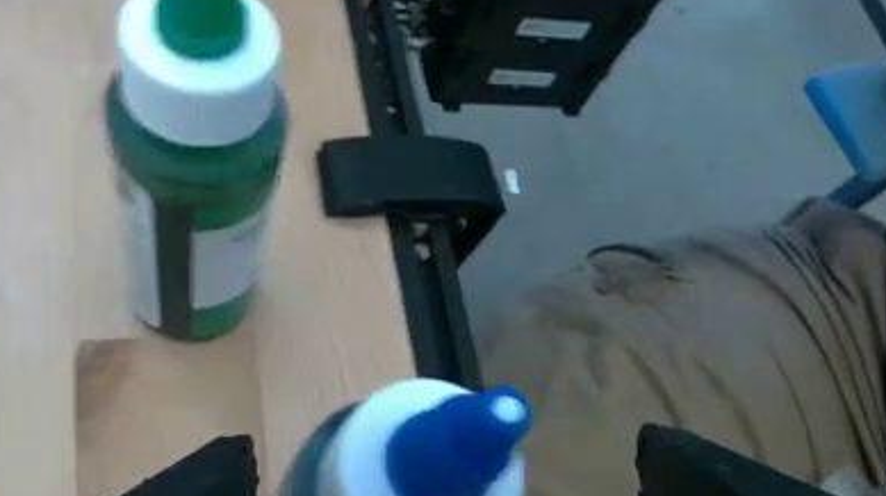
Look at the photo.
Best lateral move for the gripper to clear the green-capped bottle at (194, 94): right.
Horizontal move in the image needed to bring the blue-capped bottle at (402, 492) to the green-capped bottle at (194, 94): left.
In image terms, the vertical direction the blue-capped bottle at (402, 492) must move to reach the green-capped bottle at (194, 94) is up.
